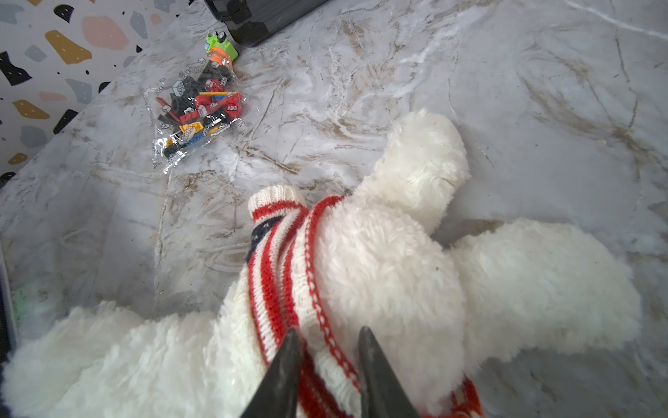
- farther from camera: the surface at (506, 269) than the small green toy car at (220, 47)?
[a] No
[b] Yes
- a
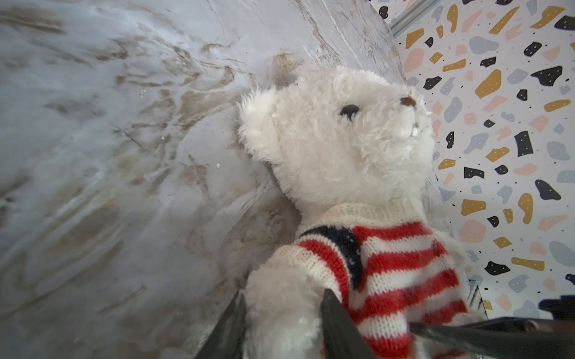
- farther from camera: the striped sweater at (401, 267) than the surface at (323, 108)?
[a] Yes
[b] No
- b
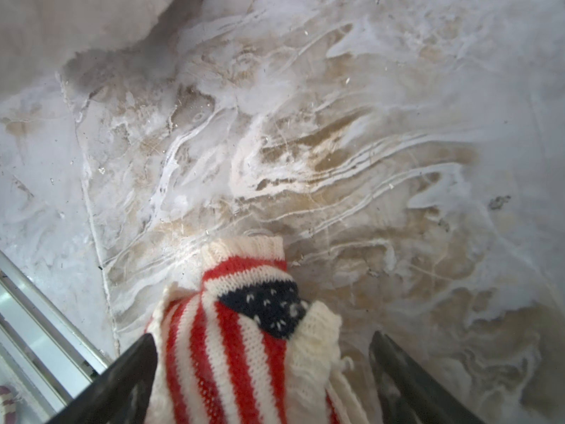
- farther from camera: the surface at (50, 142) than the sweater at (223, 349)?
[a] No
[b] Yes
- b
